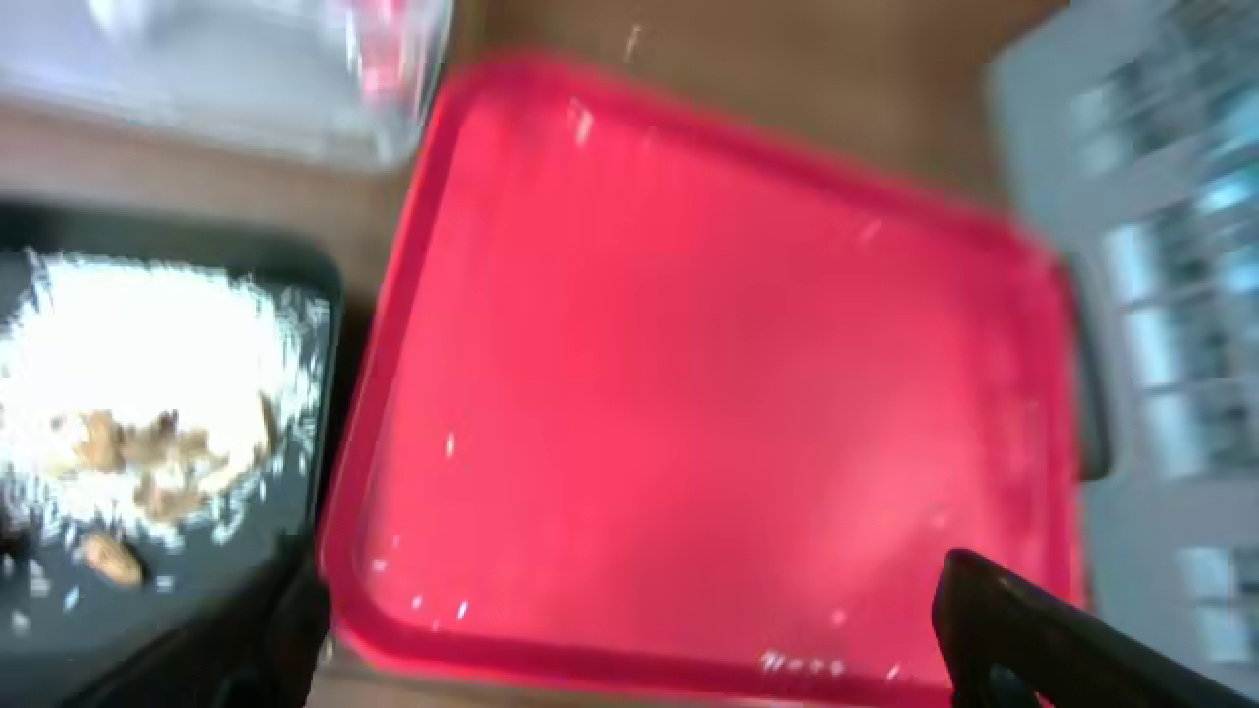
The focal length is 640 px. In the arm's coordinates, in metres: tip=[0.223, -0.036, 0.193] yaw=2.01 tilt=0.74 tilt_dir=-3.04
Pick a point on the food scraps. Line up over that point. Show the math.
Food scraps: pixel (136, 435)
Spot straight below the gripper: (493, 532)
Gap right in the picture ~ -0.138 m
Gap up in the picture ~ 0.036 m
Picture right, in the arm's axes = (cos(yaw), sin(yaw)) = (cos(2.01), sin(2.01)) = (-0.425, 0.905)
Picture up, in the arm's axes = (-sin(yaw), cos(yaw)) = (-0.905, -0.425)
Move = gap right * picture right + gap up * picture up = -0.138 * (-0.425, 0.905) + 0.036 * (-0.905, -0.425) = (0.026, -0.140) m
Goal = tip + move = (0.223, -0.036) + (0.026, -0.140) = (0.249, -0.176) m
Length of the move = sqrt(0.026**2 + (-0.140)**2) = 0.142 m
Lined up already (within 0.02 m)? 0.142 >= 0.02, so no
